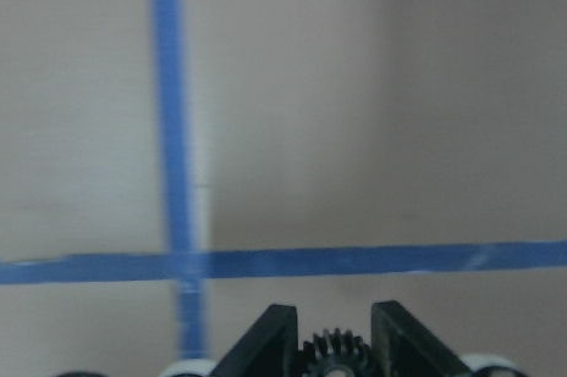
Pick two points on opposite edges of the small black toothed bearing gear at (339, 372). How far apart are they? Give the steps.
Real size: about 1.6 cm
Endpoints: (301, 372), (379, 372)
Size in the image = 379 - 301 = 78 px
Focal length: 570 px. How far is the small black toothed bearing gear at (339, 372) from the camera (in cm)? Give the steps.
Distance from the camera = focal length * real size / size in the image = 570 * 1.6 / 78 = 11.7 cm
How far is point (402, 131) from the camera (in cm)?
20.0
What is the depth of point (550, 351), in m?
0.210
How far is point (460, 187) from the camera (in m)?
0.203
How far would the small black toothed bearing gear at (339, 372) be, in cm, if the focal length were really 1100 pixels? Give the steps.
Distance from the camera = focal length * real size / size in the image = 1100 * 1.6 / 78 = 22.6 cm
